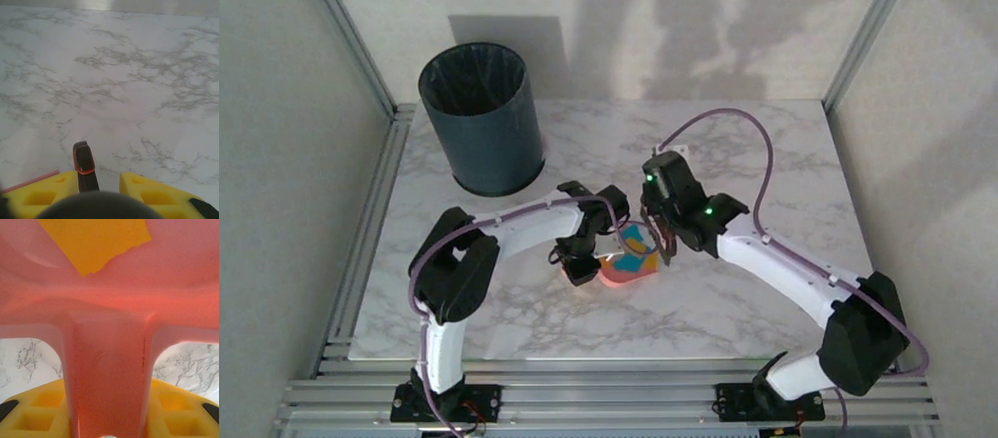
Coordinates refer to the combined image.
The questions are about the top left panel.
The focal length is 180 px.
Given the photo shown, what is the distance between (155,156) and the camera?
295mm

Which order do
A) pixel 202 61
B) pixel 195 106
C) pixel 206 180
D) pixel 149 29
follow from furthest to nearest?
1. pixel 149 29
2. pixel 202 61
3. pixel 195 106
4. pixel 206 180

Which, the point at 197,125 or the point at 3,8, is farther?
the point at 3,8

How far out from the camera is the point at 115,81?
358 mm

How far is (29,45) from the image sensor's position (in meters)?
0.392

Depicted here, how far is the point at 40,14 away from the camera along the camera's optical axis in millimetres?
440

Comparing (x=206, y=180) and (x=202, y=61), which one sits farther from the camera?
(x=202, y=61)

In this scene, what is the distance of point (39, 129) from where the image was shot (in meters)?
0.305

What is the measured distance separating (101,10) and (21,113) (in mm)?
326

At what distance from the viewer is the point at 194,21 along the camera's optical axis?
44.9 centimetres

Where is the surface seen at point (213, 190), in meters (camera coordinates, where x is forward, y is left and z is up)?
(0.277, -0.156, -0.122)

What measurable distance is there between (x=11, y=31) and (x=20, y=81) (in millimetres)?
152

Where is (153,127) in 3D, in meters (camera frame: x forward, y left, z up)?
(0.318, -0.075, -0.031)

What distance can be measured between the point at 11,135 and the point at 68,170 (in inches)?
4.60

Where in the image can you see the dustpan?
(30, 180)

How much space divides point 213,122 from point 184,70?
4.69 inches

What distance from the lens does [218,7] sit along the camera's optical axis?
1.434 ft

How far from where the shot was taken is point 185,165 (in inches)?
11.46
